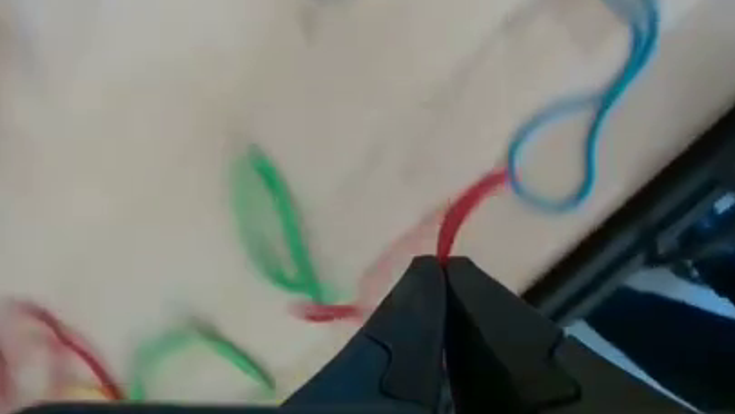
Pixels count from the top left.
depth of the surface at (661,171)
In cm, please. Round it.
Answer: 25
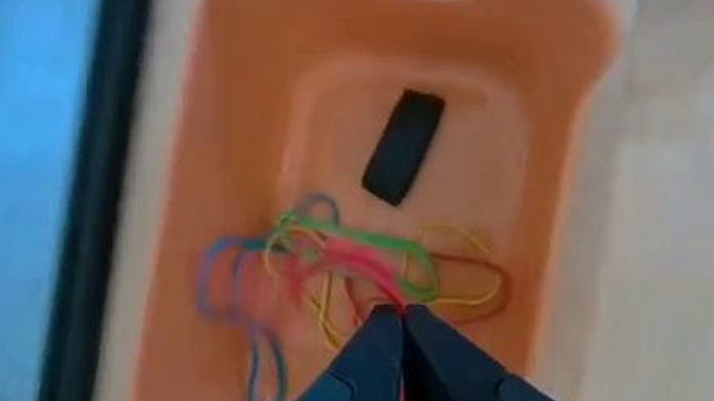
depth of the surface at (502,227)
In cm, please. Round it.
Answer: 23
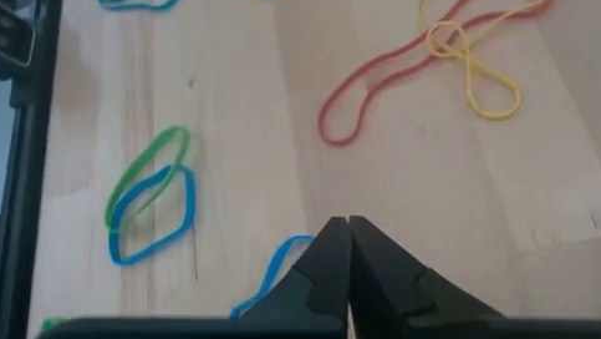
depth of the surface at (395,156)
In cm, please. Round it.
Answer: 21
